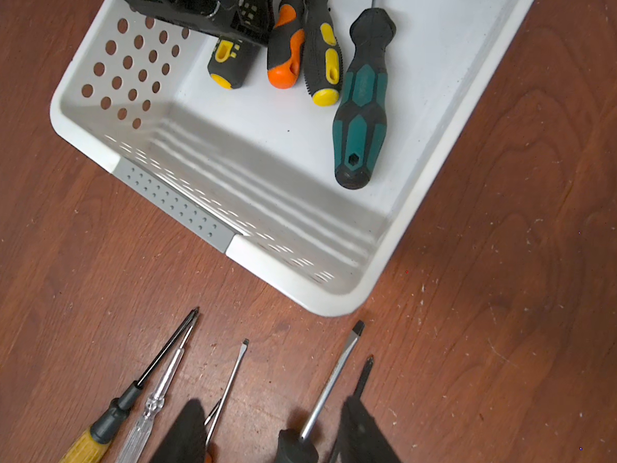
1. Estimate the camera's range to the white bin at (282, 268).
Roughly 6.2 in.
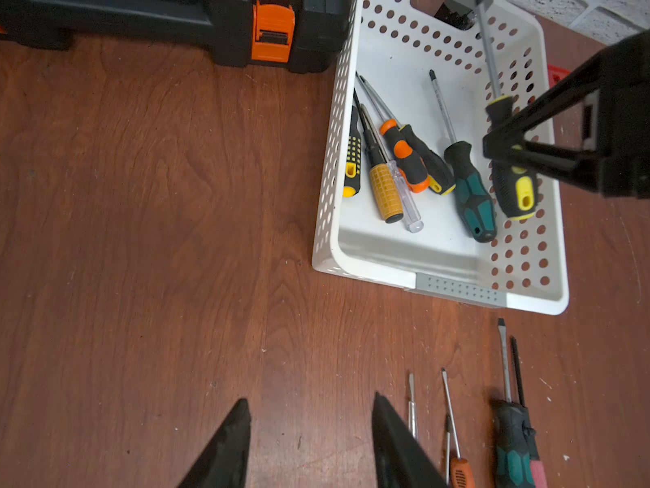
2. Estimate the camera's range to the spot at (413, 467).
Roughly 2.4 in.
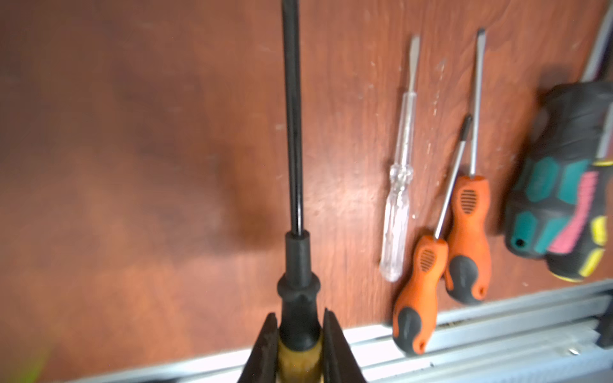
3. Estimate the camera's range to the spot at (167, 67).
Roughly 3.9 in.
